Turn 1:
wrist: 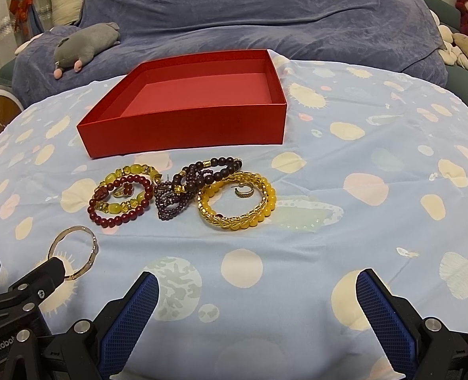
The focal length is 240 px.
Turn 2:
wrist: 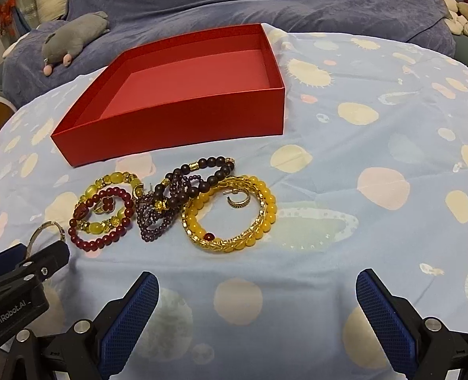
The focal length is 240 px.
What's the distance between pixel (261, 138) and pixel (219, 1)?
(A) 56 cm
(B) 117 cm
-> (B)
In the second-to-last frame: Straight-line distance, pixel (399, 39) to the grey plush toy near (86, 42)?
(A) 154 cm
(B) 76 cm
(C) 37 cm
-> (A)
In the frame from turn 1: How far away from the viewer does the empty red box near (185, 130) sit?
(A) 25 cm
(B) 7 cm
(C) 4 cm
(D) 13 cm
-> (A)
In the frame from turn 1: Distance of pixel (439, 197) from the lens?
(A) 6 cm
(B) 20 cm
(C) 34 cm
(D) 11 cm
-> (B)
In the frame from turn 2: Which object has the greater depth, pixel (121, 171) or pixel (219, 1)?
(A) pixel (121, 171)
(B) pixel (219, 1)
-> (B)
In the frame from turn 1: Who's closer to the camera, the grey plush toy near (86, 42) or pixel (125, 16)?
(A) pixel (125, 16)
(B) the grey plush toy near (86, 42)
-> (B)
